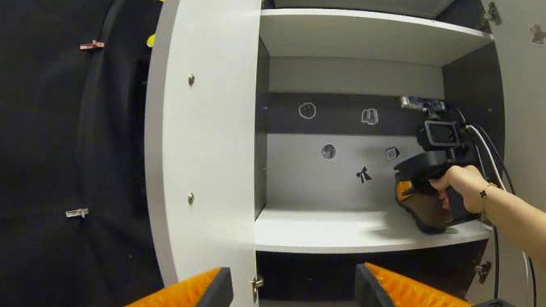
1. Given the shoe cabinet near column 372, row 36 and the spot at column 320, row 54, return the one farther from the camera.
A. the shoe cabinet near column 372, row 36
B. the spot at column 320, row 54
B
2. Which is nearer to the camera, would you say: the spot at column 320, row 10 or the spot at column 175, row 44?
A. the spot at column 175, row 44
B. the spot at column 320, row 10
A
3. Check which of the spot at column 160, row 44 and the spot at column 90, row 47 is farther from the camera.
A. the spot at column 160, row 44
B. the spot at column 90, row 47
B
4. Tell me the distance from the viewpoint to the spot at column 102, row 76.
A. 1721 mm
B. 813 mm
B
